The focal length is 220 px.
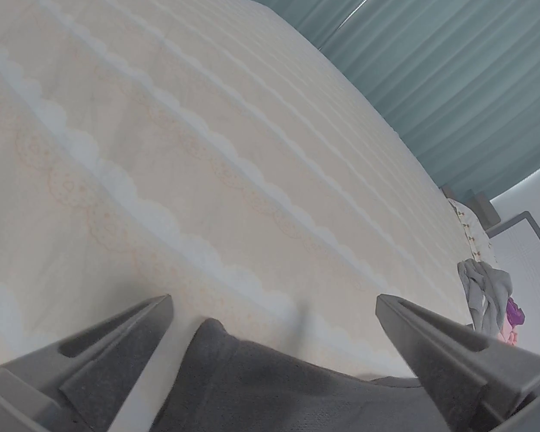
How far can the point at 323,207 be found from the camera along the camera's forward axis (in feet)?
0.69

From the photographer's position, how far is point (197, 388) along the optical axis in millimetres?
82

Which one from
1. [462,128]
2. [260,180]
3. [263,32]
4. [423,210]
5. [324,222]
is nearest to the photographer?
[260,180]

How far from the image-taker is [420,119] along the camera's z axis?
1.18 metres

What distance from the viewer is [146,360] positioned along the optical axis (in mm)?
74

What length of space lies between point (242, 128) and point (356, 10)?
1.30 metres

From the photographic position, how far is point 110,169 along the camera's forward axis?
0.333ft

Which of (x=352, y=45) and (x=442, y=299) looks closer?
(x=442, y=299)

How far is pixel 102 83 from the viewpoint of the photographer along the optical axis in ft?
0.38

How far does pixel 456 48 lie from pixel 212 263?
1624 millimetres

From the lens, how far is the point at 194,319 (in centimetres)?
9.9

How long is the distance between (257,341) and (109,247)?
0.09m

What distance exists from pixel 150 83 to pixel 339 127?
0.32 meters

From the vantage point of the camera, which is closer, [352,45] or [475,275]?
[475,275]

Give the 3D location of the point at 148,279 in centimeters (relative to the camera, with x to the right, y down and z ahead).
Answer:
(-5.5, 3.0, 9.4)

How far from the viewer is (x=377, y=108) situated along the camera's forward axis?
1212mm

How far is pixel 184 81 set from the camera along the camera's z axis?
16.9 cm

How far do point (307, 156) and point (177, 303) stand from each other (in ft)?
0.65

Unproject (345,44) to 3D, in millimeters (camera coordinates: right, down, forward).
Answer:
(421, -950, 997)

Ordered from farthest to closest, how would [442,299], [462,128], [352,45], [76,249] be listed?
1. [462,128]
2. [352,45]
3. [442,299]
4. [76,249]

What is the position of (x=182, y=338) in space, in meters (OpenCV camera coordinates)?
(-0.039, 0.056, 0.092)

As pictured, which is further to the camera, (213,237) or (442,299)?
(442,299)

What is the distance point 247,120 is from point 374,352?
23.5 centimetres
